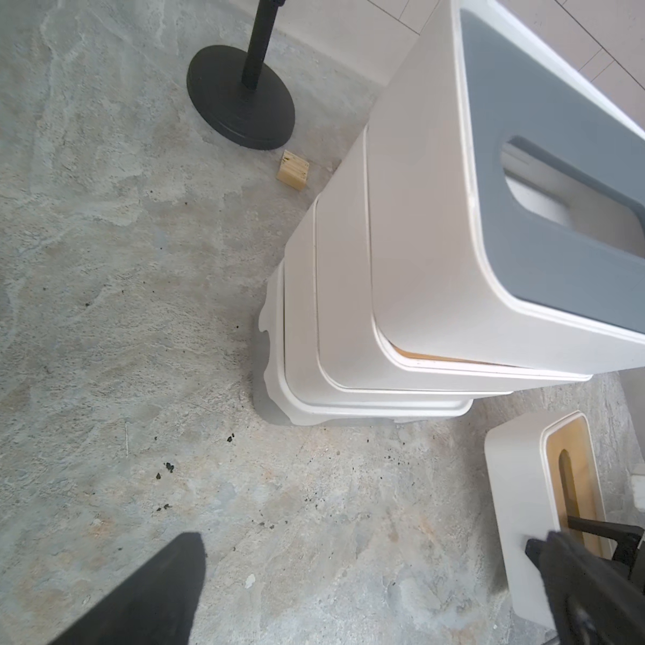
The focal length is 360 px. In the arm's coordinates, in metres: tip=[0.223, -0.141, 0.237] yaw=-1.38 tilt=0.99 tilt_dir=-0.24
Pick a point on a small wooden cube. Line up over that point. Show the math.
Small wooden cube: at (292, 173)
Where the gripper would land: (216, 517)
Error right in the image ≈ 0.024 m
Error up in the image ≈ 0.314 m
Image right, in the arm's axes = (cos(yaw), sin(yaw)) = (cos(-1.38), sin(-1.38)) = (0.190, -0.982)
Image up, in the arm's axes = (-sin(yaw), cos(yaw)) = (0.982, 0.190)
Move = error right * image right + error up * image up = 0.024 * (0.190, -0.982) + 0.314 * (0.982, 0.190) = (0.313, 0.036) m
Goal = tip + move = (0.223, -0.141) + (0.313, 0.036) = (0.536, -0.105) m
Distance to move = sqrt(0.313^2 + 0.036^2) = 0.315 m
Lined up before the move (within 0.02 m)? 0.315 >= 0.02, so no
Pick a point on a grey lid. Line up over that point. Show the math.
Grey lid: at (565, 272)
Where the gripper would land: (216, 517)
Error right in the image ≈ 0.070 m
Error up in the image ≈ 0.085 m
Image right, in the arm's axes = (cos(yaw), sin(yaw)) = (cos(-1.38), sin(-1.38)) = (0.190, -0.982)
Image up, in the arm's axes = (-sin(yaw), cos(yaw)) = (0.982, 0.190)
Move = error right * image right + error up * image up = 0.070 * (0.190, -0.982) + 0.085 * (0.982, 0.190) = (0.097, -0.053) m
Goal = tip + move = (0.223, -0.141) + (0.097, -0.053) = (0.320, -0.194) m
Distance to move = sqrt(0.097^2 + (-0.053)^2) = 0.111 m
Lined up before the move (within 0.02 m)? 0.111 >= 0.02, so no
